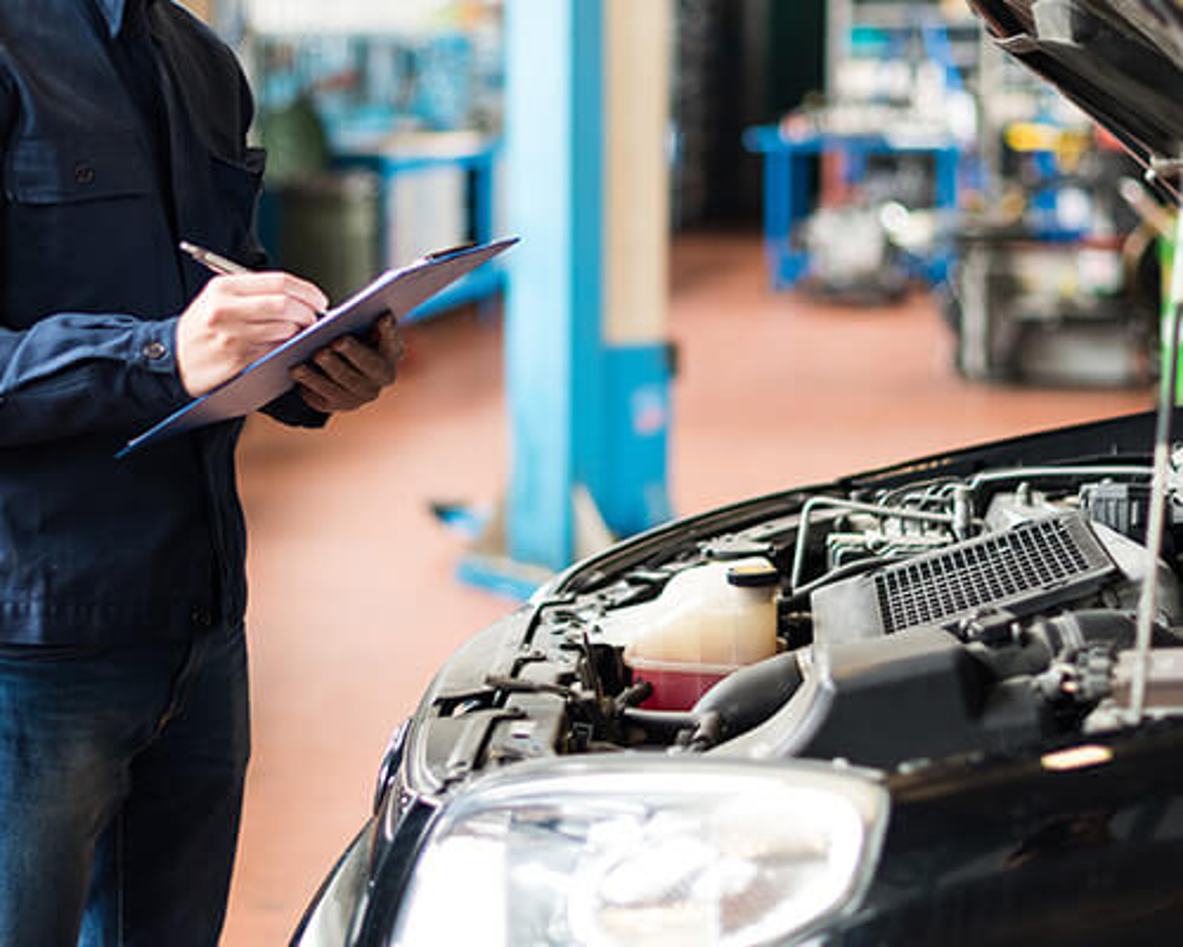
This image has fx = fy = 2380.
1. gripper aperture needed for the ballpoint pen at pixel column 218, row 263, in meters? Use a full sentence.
A grasp on the ballpoint pen at pixel column 218, row 263 requires a jaw opening of about 0.01 metres.
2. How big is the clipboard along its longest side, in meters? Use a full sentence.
Based on the photo, the length of the clipboard is estimated at 0.31 metres.
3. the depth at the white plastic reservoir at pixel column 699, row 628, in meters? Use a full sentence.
The distance between the lens and the white plastic reservoir at pixel column 699, row 628 is 1.80 metres.
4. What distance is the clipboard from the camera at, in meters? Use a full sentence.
The clipboard is at a depth of 1.62 metres.
